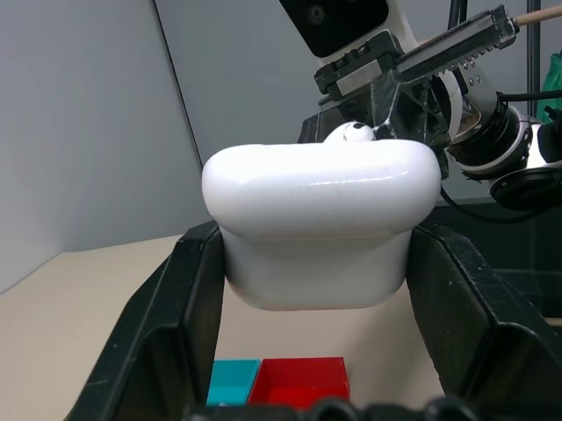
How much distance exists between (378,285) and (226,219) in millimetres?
43

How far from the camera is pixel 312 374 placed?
294mm

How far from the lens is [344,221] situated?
73 mm

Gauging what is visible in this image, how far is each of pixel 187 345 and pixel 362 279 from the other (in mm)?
47

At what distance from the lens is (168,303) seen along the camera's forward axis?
0.209 feet

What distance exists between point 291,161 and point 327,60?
11.0cm

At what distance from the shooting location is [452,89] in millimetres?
222

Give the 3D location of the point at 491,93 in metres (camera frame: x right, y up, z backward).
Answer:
(0.158, 0.089, -0.257)

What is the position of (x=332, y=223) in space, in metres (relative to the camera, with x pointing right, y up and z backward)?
(0.011, -0.002, -0.074)

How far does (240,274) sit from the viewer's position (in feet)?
0.299

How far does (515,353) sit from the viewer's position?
0.058m

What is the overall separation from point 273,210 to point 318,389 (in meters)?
0.269

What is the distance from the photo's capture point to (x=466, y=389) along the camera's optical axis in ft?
0.214

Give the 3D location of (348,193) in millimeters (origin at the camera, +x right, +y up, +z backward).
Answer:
(14, 4, -71)

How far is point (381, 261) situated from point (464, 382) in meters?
0.031

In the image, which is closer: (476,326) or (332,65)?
(476,326)

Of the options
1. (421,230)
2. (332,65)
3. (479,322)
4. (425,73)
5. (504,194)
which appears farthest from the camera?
(504,194)

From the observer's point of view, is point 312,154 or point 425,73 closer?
point 312,154

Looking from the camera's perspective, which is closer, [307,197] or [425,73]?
[307,197]

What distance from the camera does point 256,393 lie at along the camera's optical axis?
288 millimetres

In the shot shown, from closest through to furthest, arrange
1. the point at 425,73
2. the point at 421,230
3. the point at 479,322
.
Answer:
the point at 479,322, the point at 421,230, the point at 425,73

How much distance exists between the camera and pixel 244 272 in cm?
9.0

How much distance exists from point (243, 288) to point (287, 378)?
24.2 cm
